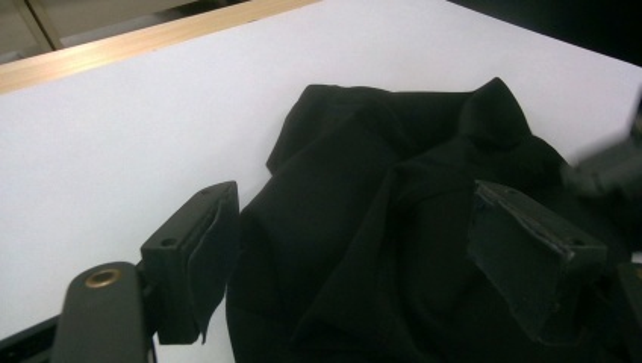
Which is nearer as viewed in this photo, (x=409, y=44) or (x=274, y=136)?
(x=274, y=136)

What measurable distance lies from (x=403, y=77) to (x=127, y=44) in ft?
1.035

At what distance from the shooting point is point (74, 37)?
1.246 m

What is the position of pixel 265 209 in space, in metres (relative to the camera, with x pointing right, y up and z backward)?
(-0.030, -0.015, -0.176)

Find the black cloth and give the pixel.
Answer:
(379, 204)

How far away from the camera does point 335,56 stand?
0.352m

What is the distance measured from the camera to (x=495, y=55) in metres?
0.383

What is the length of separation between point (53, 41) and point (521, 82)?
4.872 ft

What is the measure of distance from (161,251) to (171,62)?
12.24 inches

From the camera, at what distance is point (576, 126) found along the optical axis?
30.2 cm

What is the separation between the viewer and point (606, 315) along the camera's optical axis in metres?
0.060

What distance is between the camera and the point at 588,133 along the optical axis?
29.7 centimetres

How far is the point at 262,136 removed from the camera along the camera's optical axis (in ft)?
0.847

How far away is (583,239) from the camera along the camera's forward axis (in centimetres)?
6.6

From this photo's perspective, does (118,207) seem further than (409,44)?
No

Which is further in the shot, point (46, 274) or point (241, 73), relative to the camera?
point (241, 73)

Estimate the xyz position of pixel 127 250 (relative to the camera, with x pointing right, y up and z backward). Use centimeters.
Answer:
(-11.0, -3.9, -18.6)

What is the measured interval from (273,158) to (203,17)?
1.044ft
